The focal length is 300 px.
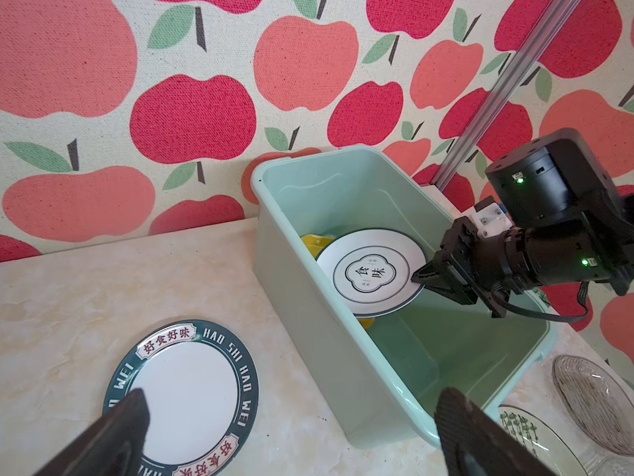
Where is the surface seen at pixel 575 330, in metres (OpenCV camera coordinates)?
(0.586, 0.196, 0.733)

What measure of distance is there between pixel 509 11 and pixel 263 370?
2.515 ft

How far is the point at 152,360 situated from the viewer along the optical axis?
1.254 feet

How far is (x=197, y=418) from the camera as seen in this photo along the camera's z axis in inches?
14.26

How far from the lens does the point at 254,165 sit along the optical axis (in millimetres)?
542

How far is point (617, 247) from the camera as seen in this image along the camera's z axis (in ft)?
0.80

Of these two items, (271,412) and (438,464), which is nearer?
(271,412)

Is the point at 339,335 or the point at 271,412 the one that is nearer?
the point at 339,335

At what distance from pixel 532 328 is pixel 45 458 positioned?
56.1cm

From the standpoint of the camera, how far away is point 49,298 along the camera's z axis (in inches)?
15.28

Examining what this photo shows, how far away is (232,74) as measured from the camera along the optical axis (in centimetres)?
41.1

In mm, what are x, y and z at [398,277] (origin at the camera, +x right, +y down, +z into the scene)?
(118, 55, 453)

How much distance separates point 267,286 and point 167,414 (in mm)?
208

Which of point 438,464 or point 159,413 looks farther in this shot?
point 438,464

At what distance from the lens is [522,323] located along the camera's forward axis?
0.39m

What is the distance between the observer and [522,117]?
73.6cm

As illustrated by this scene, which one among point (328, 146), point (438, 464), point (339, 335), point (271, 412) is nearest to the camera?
point (339, 335)

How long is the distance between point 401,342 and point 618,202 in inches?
13.75

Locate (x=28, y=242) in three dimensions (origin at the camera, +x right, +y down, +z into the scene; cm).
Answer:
(-43.4, 0.7, 41.0)

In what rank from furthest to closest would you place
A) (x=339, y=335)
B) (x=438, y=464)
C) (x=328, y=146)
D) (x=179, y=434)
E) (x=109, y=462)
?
(x=328, y=146), (x=438, y=464), (x=179, y=434), (x=339, y=335), (x=109, y=462)

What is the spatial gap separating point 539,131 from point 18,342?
1.02m

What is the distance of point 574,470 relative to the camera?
0.45 meters

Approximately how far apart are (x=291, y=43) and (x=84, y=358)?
1.616 feet
